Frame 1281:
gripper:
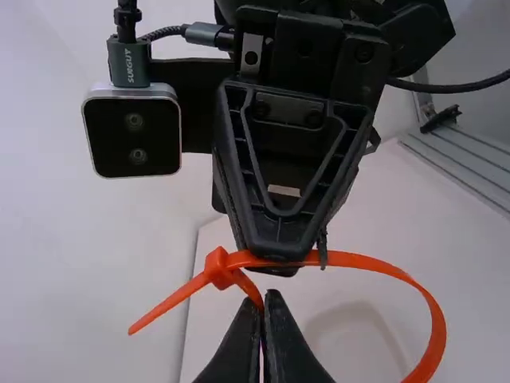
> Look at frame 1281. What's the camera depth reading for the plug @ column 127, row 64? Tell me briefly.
Roughly 13.8 cm.
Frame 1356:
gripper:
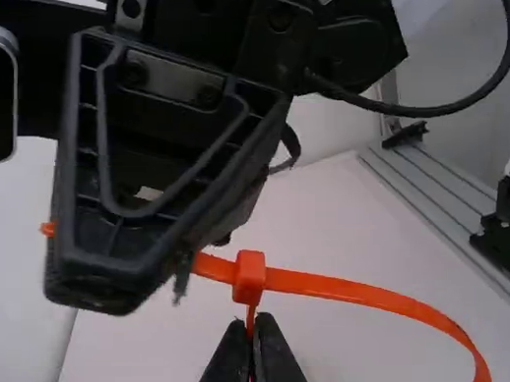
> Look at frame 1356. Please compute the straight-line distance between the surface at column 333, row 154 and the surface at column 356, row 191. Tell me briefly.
Estimated: 19.1 cm.
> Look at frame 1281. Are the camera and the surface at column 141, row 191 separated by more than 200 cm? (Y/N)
N.
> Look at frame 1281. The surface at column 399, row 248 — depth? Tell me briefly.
60.5 cm from the camera.
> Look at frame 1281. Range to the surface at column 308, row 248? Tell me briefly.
Somewhere near 8.9 cm.
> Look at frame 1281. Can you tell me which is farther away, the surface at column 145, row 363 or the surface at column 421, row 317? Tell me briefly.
The surface at column 145, row 363, I'd say.
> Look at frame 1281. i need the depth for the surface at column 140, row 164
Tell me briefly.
Approximately 15.5 cm.
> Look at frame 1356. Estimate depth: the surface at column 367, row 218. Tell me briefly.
Roughly 73.8 cm from the viewpoint.
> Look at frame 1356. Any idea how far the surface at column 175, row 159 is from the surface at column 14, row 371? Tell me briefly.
Best guess: 61.0 cm.
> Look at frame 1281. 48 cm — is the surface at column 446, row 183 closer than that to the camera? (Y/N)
N.
